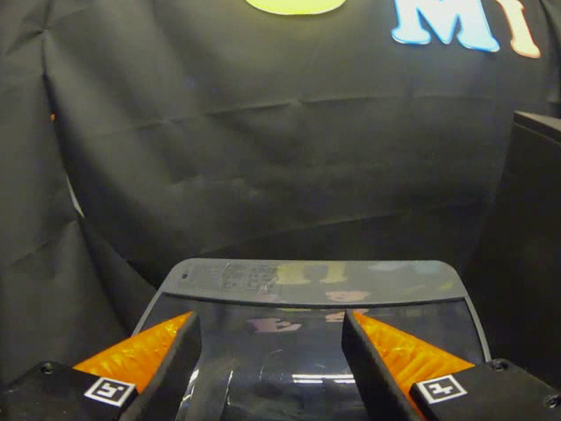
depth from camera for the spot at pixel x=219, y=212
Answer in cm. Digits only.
68.5
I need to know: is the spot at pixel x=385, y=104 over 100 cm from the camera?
no
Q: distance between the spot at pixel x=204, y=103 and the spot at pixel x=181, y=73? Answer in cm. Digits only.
9.7
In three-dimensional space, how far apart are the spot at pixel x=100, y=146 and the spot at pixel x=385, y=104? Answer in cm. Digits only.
69.6
